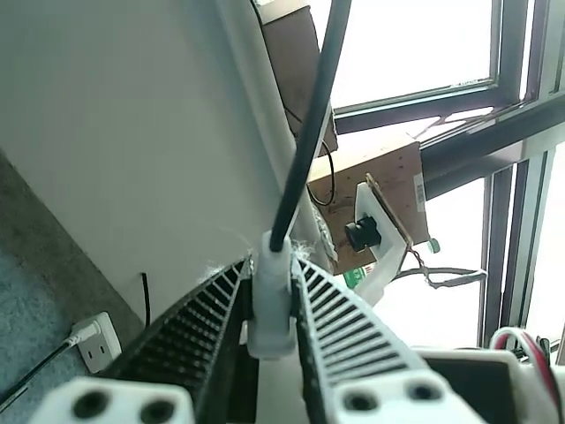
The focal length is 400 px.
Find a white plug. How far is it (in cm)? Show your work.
Position in the image: (268, 305)
Endpoints: (270, 358), (276, 252)
Apparent size = sqrt((276 - 270)^2 + (358 - 252)^2) = 106 px
Actual size ≈ 3.4 cm
Distance = focal length * actual size / apparent size = 400 * 3.4 / 106 = 12.8 cm
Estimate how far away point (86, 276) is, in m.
0.451
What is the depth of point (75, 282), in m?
0.422
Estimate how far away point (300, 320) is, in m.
0.101
